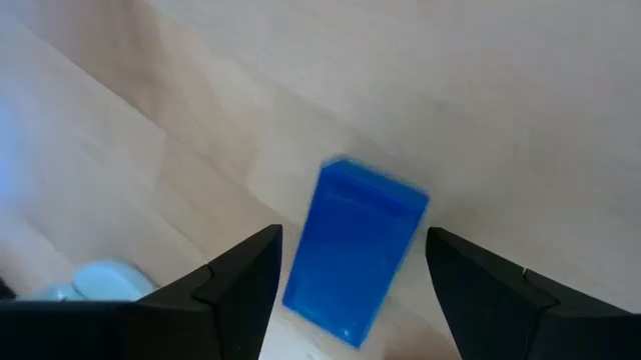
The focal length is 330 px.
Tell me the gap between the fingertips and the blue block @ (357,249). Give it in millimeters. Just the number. 6
